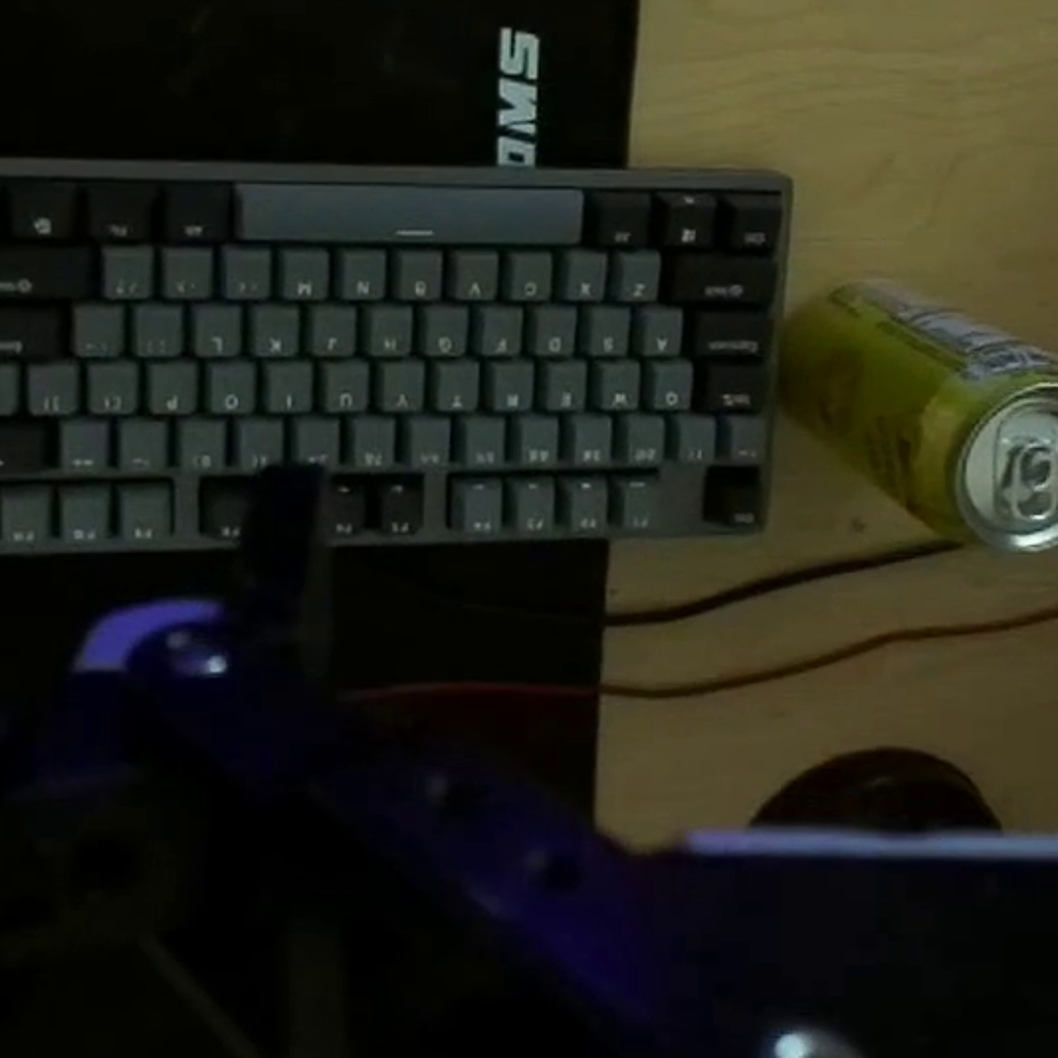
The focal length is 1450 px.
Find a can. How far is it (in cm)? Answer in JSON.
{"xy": [938, 413], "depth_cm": 45.2}
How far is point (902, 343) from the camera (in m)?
0.488
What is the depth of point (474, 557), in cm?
54.9
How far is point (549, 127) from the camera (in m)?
0.518
